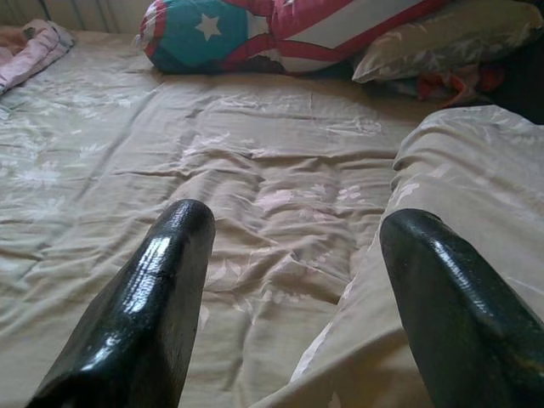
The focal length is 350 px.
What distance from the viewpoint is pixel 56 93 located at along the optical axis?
2.863 ft

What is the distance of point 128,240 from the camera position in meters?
0.492

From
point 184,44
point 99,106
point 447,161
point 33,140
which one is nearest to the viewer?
point 447,161

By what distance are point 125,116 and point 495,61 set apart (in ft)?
2.973

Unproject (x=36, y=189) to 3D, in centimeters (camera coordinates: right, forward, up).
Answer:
(-40.2, 58.0, 2.3)

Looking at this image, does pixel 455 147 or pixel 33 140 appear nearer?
pixel 455 147

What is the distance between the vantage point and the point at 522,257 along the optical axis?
13.10 inches

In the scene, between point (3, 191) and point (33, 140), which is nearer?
point (3, 191)

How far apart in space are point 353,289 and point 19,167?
0.628 m

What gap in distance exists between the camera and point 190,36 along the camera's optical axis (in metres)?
0.934

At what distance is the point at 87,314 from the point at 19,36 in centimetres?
136.6

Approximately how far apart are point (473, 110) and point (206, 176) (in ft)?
1.610

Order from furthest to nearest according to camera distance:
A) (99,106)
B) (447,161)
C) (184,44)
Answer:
(184,44)
(99,106)
(447,161)

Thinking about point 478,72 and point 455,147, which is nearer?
point 455,147

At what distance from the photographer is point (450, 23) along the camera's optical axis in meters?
0.790

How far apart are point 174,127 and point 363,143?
1.337ft

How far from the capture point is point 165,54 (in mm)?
963

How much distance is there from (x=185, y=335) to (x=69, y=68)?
1173 millimetres

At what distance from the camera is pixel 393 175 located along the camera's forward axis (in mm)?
643

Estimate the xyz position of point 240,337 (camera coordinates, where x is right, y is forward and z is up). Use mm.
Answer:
(-38, 379, -146)

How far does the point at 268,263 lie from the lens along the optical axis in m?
0.455

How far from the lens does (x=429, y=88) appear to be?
87.8 cm

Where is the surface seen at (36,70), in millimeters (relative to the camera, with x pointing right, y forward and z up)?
(-658, 948, 364)
